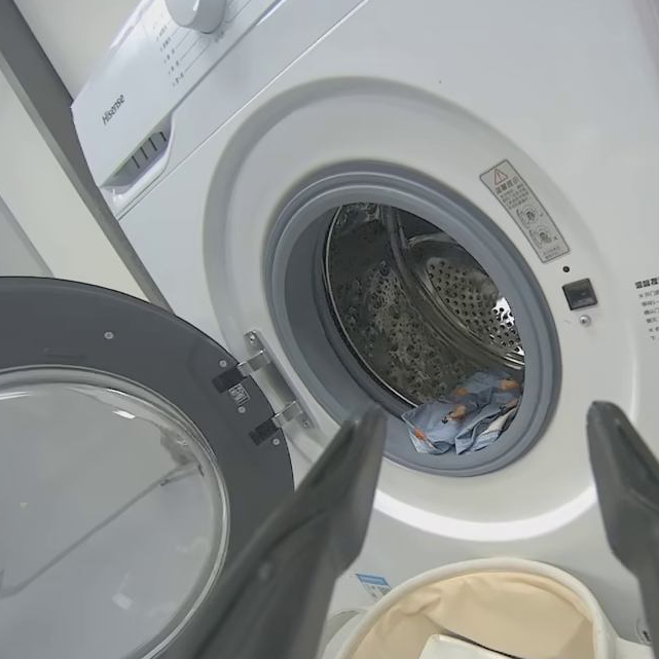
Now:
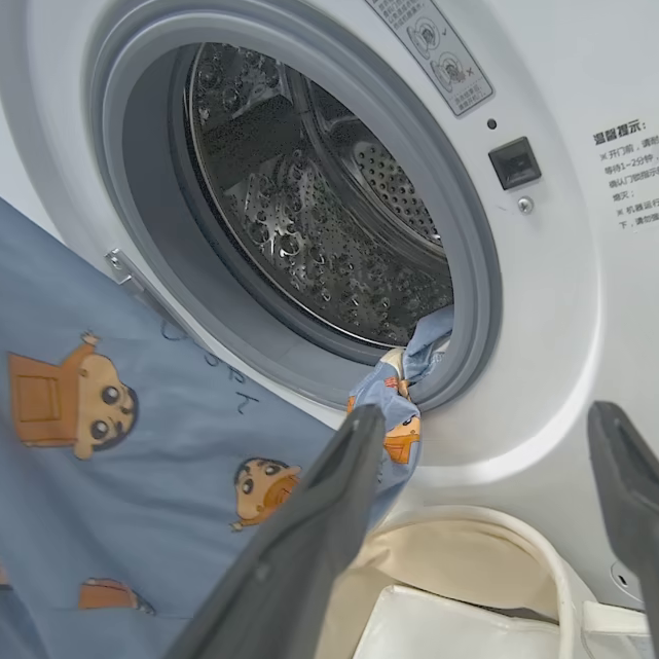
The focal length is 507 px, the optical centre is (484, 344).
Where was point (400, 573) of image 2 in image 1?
[449, 622]
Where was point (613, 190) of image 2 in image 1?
[646, 316]
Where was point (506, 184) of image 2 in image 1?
[572, 306]
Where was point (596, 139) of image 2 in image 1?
[637, 285]
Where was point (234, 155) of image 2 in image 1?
[341, 263]
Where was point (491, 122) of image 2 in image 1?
[566, 268]
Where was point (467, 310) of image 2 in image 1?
[533, 392]
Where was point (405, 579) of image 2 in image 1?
[453, 628]
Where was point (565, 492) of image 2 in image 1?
[601, 548]
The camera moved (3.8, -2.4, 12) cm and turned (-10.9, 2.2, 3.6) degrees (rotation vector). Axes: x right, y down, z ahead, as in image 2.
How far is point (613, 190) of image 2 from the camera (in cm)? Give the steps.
Match in image 1: (646, 316)
Lens distortion: small
Corrected for the turn = (646, 316) rotated by (10.9, -2.2, -3.6) degrees = (624, 208)
Parallax in y = 208 − 190 = 18 px
Pixels from centre = 208 − 344 = -136 px
Depth = (focal length × move down − pixels from centre × move ahead) ÷ parallax = (507 × (-2.4) − (-136) × 12) ÷ 18 = (-1216.8 − (-1632)) ÷ 18 = 415.2 ÷ 18 = 23.1 cm
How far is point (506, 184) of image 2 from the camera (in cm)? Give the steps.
Match in image 1: (572, 306)
Lens distortion: small
Corrected for the turn = (572, 306) rotated by (10.9, -2.2, -3.6) degrees = (549, 202)
Parallax in x = 549 − 506 = 43 px
Pixels from centre = 549 − 484 = 65 px
Depth = (focal length × move right − pixels from centre × move ahead) ÷ parallax = (507 × 3.8 − 65 × 12) ÷ 43 = (1926.6 − 780) ÷ 43 = 1146.6 ÷ 43 = 26.7 cm
